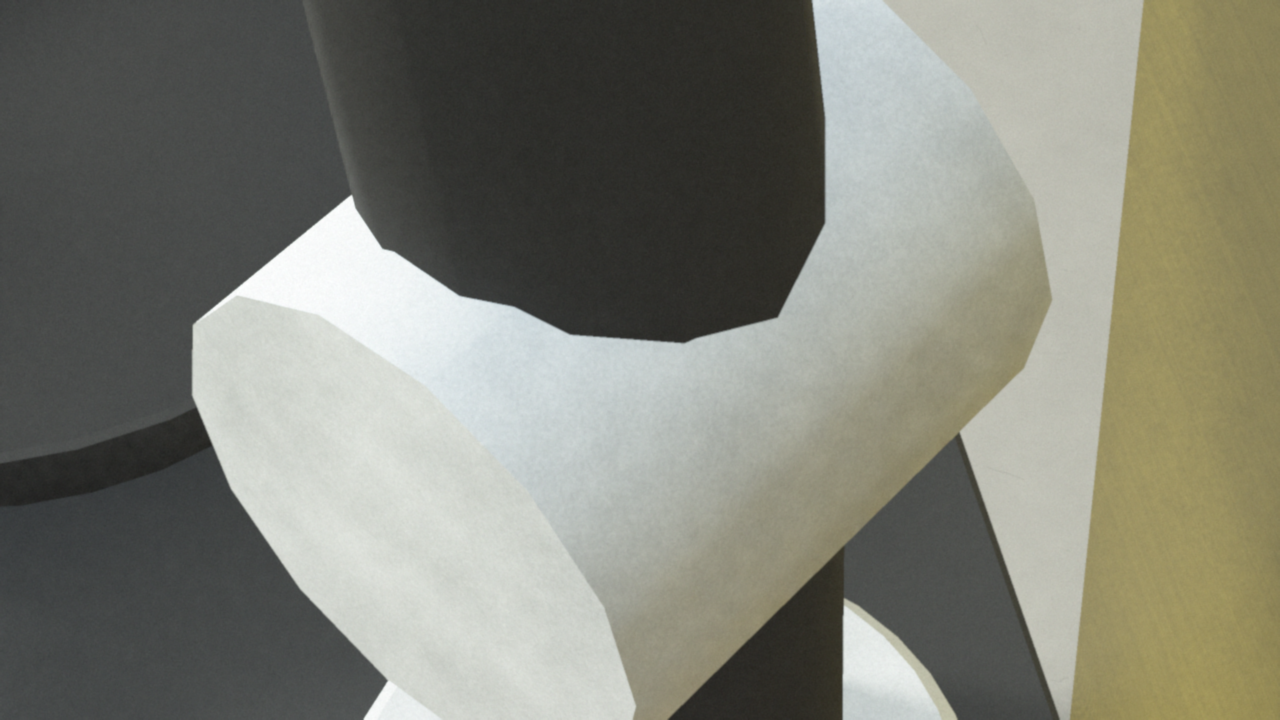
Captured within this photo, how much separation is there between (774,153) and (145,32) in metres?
0.395

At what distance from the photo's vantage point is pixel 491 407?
19.46 inches

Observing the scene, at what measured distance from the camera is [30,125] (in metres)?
0.840

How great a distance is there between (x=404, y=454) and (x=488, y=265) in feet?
0.118

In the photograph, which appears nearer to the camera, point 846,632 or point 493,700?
point 493,700

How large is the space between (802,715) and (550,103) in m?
0.170

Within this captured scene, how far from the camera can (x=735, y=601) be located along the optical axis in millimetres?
522

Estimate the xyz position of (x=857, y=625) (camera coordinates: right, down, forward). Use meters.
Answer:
(0.045, 0.056, 0.692)

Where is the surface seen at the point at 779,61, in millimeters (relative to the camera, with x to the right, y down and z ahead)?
(21, -44, 490)

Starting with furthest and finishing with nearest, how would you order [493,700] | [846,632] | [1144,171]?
[1144,171]
[846,632]
[493,700]

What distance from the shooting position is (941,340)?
541mm

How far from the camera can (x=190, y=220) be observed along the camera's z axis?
2.679 ft

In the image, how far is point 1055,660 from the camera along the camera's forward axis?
5.862 feet

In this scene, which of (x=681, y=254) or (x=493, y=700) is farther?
(x=493, y=700)

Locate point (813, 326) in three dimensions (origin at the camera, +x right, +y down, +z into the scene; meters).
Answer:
(0.027, -0.005, 0.521)

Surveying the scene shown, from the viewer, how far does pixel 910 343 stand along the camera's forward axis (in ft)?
1.754

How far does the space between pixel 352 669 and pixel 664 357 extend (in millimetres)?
247

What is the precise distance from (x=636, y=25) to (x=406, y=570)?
119 mm

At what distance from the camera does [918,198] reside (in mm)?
534

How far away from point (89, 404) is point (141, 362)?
17mm

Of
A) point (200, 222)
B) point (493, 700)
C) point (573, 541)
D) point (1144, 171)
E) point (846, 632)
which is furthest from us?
point (1144, 171)

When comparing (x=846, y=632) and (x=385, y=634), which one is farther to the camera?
(x=846, y=632)

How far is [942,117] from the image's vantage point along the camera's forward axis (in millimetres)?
537
